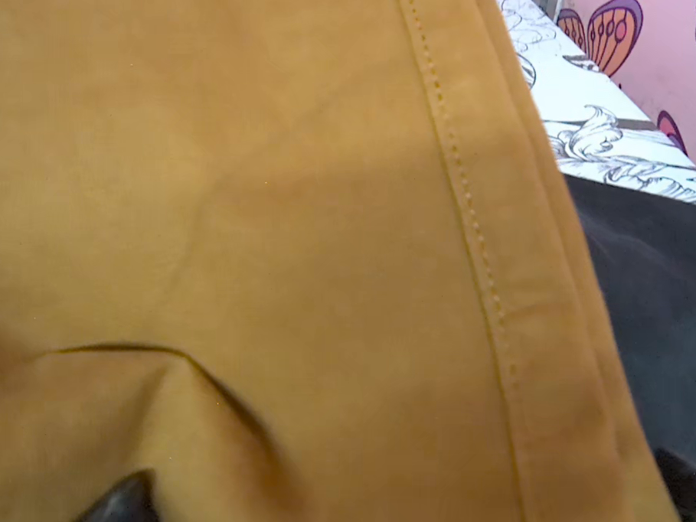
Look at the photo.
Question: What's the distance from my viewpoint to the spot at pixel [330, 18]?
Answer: Roughly 88 mm

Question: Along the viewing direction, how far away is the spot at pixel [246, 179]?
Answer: Roughly 89 mm

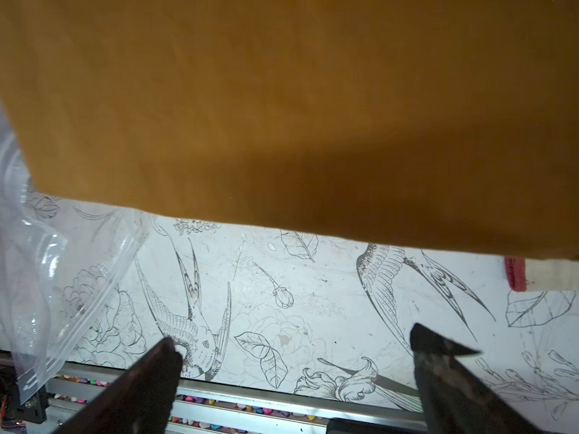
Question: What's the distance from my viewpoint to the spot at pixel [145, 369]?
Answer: Roughly 78 mm

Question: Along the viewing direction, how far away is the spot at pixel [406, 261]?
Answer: Roughly 209 mm

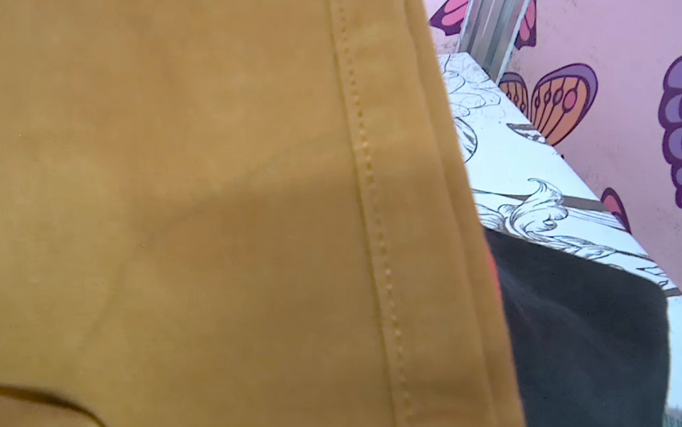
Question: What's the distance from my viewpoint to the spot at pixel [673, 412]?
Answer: Roughly 215 mm

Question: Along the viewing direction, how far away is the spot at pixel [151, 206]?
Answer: Roughly 82 mm

